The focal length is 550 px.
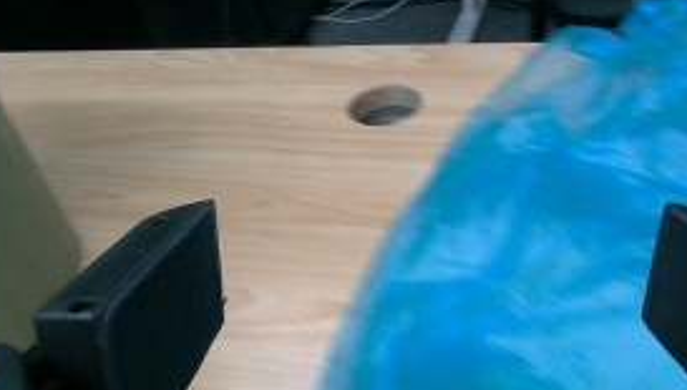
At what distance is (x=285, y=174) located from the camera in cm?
32.8

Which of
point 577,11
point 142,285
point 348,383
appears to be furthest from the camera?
point 577,11

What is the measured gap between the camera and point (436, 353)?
0.207 metres

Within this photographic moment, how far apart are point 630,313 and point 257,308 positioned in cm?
15.8

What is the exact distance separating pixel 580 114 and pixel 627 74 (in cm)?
5.3

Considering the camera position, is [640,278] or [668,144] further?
[668,144]

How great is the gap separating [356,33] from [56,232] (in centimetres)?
168.7

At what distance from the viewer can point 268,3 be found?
1604 millimetres

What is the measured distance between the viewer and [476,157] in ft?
0.954

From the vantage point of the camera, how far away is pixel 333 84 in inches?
15.72

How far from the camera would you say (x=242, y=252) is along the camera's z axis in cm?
28.4

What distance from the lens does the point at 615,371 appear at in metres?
0.188

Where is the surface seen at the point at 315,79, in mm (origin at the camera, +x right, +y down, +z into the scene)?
(-20, -86, 411)

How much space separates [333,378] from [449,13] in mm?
1812

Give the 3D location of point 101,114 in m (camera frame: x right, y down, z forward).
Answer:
(-0.184, -0.061, 0.432)

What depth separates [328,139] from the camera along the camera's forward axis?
13.67 inches

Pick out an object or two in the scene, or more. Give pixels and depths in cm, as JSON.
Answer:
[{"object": "blue bag", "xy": [625, 285], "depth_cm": 21.3}]

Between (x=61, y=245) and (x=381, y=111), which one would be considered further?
(x=381, y=111)
